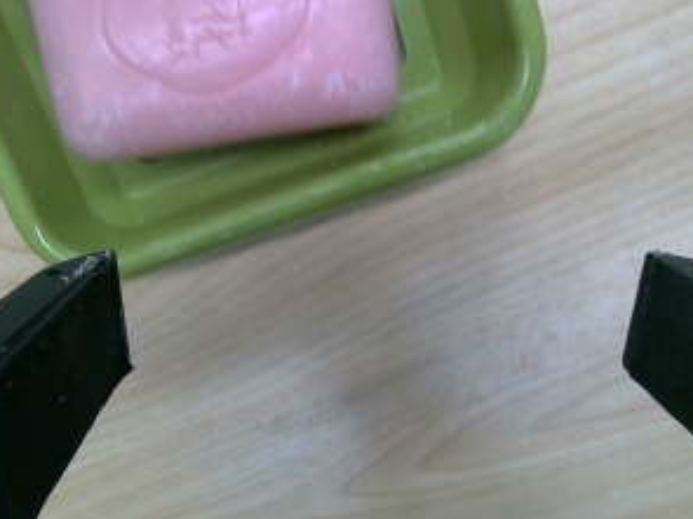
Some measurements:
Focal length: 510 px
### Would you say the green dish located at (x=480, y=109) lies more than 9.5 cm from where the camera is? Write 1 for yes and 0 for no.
1

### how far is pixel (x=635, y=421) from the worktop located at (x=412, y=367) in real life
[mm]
78

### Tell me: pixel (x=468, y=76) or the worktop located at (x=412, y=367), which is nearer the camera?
pixel (x=468, y=76)

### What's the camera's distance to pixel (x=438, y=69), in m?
0.140

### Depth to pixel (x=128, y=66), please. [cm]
10.1

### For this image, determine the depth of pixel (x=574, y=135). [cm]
15.5

